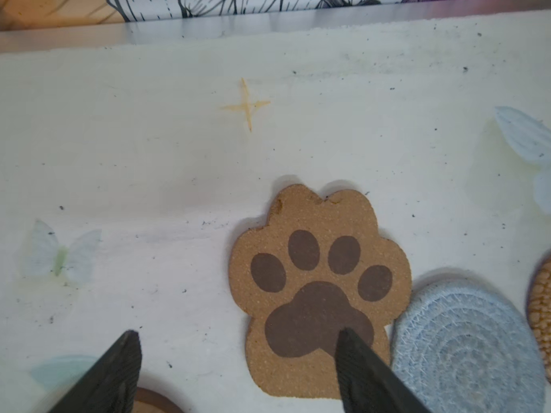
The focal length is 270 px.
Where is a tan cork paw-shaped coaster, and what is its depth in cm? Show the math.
Position in the image: (318, 275)
Opposite edges: (230, 287), (409, 295)
Size in the image = √((409 - 230)² + (295 - 287)²) = 179 px
Actual size ≈ 11.8 cm
Distance from the camera = focal length · actual size / size in the image = 270 · 11.8 / 179 = 17.8 cm
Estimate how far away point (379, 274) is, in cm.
17.8
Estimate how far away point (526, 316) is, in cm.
18.6
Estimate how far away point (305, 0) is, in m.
0.215
